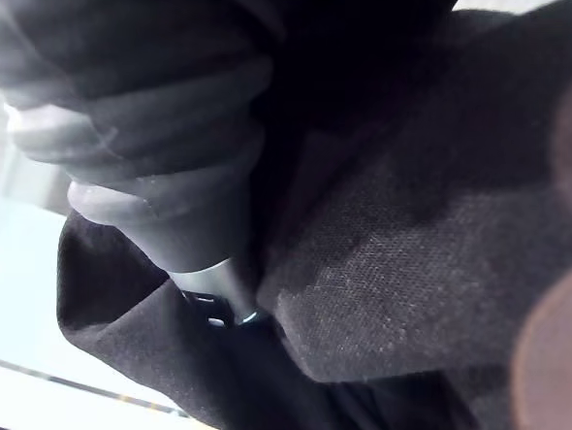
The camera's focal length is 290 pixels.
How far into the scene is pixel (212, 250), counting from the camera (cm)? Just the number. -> 6.6
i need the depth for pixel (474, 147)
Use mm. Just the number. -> 53
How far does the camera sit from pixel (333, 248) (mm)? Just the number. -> 62
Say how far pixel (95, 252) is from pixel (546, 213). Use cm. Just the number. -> 12.0
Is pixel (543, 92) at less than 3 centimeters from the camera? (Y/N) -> N.
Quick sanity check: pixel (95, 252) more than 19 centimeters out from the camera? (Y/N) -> N.
